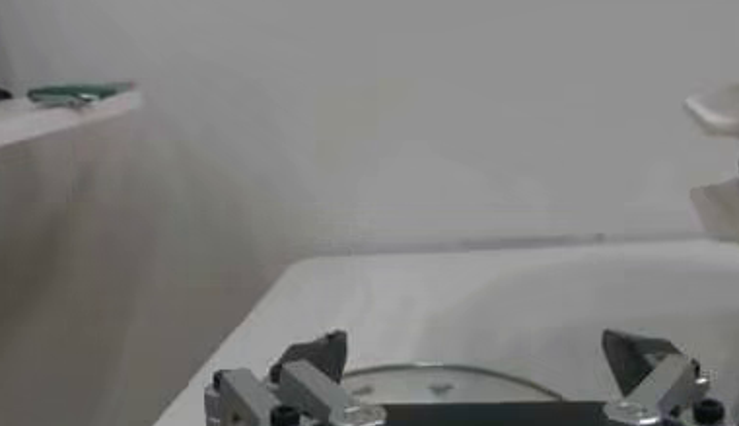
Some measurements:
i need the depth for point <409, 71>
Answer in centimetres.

65.8cm

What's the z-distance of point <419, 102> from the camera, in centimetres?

66.6cm

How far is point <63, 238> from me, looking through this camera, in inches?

32.4in

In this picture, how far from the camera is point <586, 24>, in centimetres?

60.1cm

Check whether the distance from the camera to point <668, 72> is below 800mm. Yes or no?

yes

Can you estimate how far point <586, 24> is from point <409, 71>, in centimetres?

18.3cm

